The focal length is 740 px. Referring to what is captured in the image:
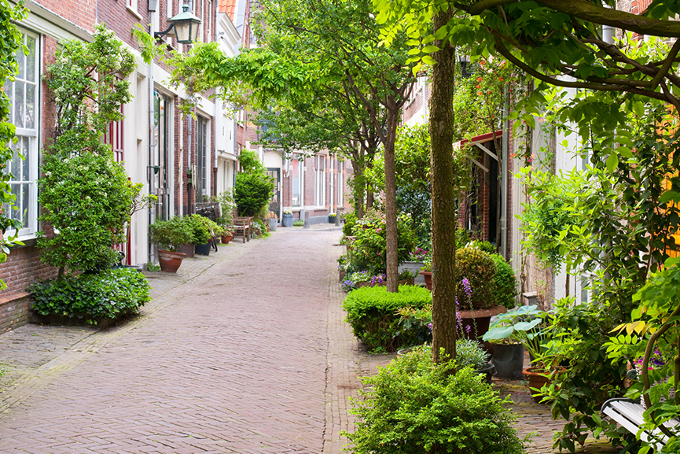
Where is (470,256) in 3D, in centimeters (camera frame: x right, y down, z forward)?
(141, 32, 806)

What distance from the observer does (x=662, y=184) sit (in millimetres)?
5016

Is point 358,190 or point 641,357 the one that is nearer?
point 641,357

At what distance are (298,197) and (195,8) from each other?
23864 mm

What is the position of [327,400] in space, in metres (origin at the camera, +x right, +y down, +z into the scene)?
(-0.11, 1.56, 6.62)

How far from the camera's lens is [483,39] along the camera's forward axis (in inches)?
118

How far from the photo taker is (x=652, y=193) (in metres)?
4.11

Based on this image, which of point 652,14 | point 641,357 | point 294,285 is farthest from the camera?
point 294,285

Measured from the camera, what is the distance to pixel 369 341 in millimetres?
8621

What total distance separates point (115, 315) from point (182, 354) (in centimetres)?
209

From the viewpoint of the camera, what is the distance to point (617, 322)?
485 centimetres

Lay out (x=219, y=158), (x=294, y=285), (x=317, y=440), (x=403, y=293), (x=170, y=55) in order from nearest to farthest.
(x=317, y=440) → (x=403, y=293) → (x=294, y=285) → (x=170, y=55) → (x=219, y=158)

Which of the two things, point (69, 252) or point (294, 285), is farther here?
point (294, 285)

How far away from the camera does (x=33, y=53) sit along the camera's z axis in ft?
33.1

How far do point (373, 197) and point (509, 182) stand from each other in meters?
5.38

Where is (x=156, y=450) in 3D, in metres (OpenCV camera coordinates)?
(-1.25, 1.52, 5.00)

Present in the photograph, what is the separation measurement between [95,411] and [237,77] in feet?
22.6

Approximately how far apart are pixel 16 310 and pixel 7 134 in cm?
344

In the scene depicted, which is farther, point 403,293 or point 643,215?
point 403,293

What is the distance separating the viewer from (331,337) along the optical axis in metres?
9.64

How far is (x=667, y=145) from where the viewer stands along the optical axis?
400 centimetres

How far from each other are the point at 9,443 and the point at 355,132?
1393 centimetres

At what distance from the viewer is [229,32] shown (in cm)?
3089
